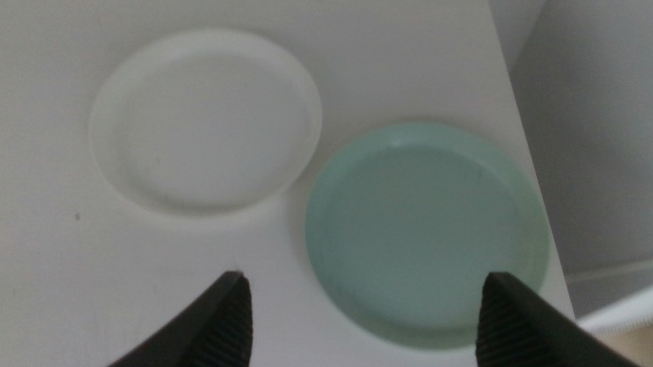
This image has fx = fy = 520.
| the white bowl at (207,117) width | 196 millimetres |
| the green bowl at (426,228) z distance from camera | 417 millimetres |
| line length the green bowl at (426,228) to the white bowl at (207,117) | 209 millimetres |
